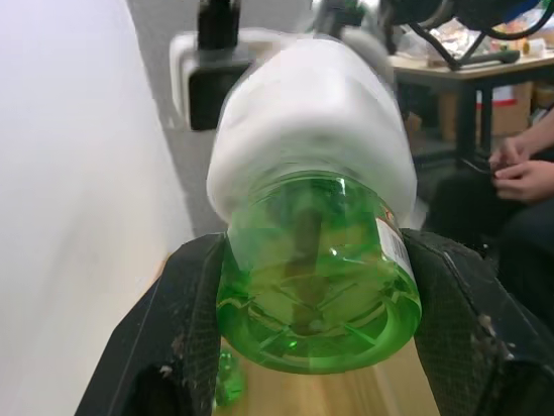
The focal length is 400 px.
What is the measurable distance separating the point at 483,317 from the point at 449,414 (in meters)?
0.024

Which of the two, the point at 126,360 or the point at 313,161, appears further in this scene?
the point at 313,161

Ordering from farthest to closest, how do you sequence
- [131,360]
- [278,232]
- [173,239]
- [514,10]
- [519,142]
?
[519,142] > [173,239] > [514,10] > [278,232] > [131,360]

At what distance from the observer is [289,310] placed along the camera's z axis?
3.32 inches

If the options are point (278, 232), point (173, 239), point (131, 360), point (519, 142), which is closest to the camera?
point (131, 360)

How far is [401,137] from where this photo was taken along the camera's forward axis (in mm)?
109

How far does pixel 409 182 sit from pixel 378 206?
1.8cm

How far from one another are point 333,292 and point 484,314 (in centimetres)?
2.9

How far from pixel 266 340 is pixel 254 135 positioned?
4.8 cm

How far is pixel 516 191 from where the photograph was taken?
35.86 inches

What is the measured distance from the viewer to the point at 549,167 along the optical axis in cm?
90.4

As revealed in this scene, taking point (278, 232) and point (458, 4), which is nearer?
point (278, 232)

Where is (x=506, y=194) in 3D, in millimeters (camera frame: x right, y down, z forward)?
(536, -31, 914)

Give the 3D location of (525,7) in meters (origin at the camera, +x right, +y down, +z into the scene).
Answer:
(0.175, -0.141, 0.274)

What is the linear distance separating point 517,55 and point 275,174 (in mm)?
1193

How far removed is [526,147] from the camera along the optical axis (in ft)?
3.090

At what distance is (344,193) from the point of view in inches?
3.47

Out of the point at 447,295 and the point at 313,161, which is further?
the point at 313,161

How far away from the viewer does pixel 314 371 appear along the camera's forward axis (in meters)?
0.091

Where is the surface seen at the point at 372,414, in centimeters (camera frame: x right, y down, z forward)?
(6.5, 14.0, 26.4)

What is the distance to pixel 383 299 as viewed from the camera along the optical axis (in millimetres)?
81

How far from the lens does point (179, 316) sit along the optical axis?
0.212ft
